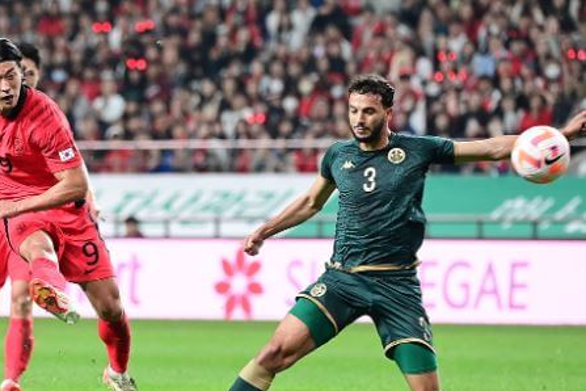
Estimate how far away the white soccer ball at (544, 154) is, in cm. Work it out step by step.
Edges: (510, 155), (570, 155)
True size ≈ 30.0 cm
Size in the image = 570 - 510 = 60 px
Focal length ≈ 2890 px
Distance = focal length * true size / size in the image = 2890 * 30.0 / 60 = 1445.0 cm
